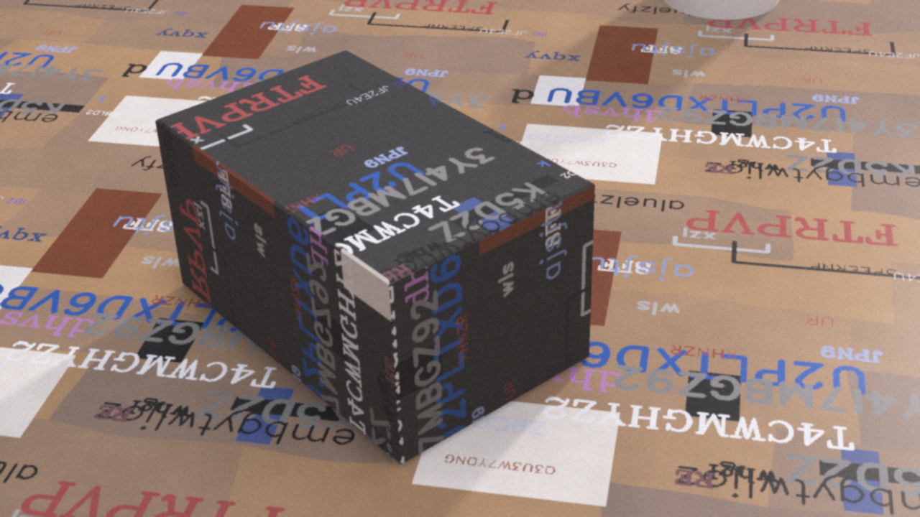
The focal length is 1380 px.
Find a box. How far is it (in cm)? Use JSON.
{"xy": [382, 245], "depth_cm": 39.9}
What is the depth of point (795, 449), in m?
0.42
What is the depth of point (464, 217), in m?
0.41
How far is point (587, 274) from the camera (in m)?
0.44
